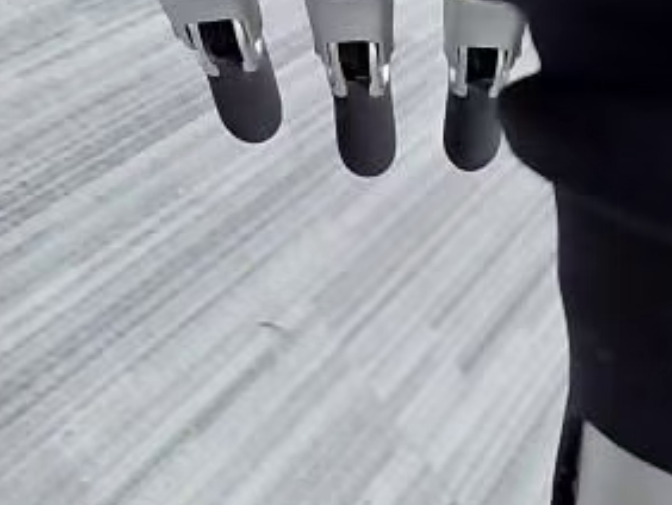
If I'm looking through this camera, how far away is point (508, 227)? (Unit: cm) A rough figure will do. About 89 cm
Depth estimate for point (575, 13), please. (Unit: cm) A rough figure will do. About 6 cm
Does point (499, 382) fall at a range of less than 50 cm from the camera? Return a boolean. False
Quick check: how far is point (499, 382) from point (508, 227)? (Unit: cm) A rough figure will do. About 20 cm
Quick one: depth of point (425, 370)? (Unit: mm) About 787 mm
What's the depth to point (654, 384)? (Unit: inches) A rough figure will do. About 2 in
